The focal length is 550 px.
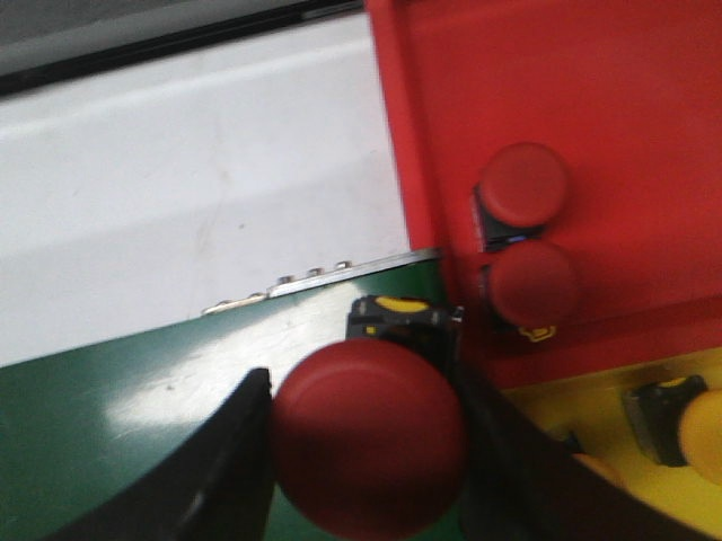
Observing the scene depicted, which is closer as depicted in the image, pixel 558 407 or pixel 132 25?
pixel 558 407

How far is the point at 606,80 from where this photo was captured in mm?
320

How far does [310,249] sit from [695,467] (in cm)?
21.0

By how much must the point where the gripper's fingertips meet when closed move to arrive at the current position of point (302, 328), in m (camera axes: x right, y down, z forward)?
(-0.027, 0.000, 0.131)

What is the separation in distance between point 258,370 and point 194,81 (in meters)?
0.28

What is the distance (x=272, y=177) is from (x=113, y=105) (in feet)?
0.38

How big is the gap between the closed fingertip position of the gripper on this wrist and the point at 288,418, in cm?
2.6

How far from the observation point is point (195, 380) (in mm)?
250

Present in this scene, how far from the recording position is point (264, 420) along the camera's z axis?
9.7cm

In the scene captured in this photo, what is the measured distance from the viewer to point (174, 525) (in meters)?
0.06

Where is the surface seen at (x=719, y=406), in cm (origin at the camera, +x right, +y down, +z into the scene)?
(14.2, 5.8, 22.0)

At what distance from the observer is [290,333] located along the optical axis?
248 millimetres

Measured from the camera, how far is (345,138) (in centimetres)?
33.4

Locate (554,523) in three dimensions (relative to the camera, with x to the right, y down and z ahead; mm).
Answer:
(22, 30, 62)

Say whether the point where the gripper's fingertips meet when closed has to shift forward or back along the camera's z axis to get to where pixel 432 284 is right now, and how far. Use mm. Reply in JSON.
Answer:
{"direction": "forward", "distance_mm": 130}

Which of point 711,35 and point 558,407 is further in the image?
point 711,35

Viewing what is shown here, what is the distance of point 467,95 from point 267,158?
0.12m

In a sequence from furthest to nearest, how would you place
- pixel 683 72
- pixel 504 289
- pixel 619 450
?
pixel 683 72, pixel 619 450, pixel 504 289

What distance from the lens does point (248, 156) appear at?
13.33 inches

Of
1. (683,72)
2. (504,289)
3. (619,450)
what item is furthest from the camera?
(683,72)

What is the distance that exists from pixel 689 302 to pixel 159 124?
32.0 cm

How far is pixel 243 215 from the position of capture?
1.093 feet

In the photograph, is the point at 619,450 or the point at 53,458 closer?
the point at 53,458

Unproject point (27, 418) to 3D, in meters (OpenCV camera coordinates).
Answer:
(-0.150, 0.073, 0.254)

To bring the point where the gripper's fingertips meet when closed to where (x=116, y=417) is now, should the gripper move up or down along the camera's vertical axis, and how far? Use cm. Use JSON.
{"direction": "down", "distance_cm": 4.0}

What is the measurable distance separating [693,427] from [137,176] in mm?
317

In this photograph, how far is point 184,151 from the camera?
1.126 ft
